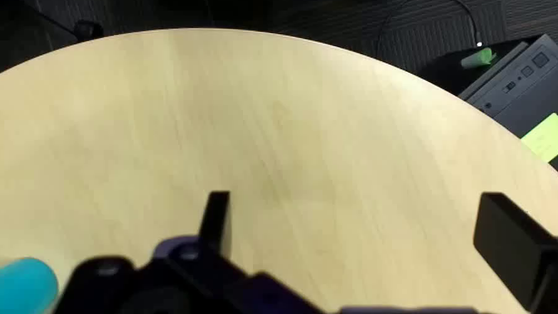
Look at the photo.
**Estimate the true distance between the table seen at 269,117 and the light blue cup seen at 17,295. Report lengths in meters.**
0.306 m.

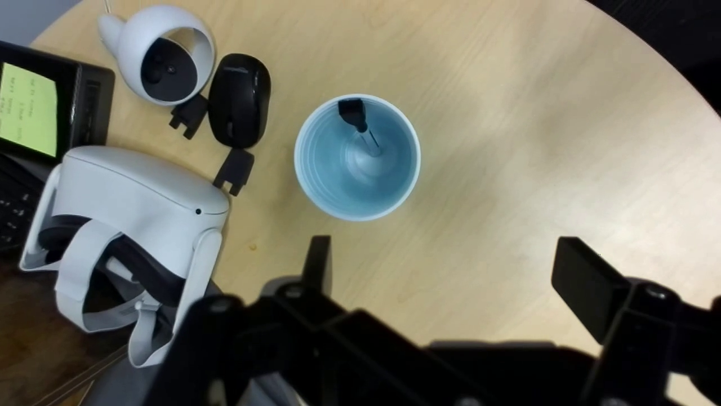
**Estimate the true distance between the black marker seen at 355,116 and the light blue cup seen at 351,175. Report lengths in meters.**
0.117 m.

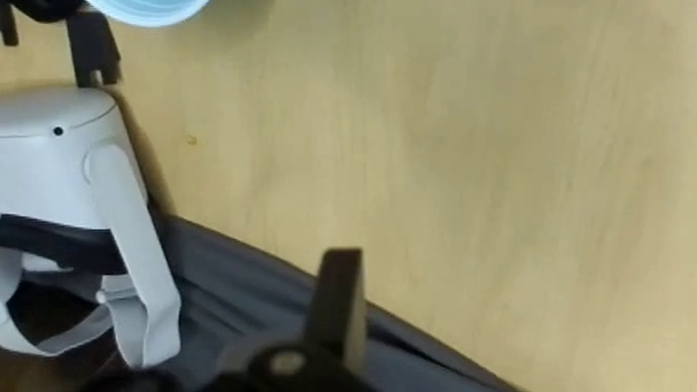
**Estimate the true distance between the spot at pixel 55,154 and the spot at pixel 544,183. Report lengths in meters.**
0.304 m.

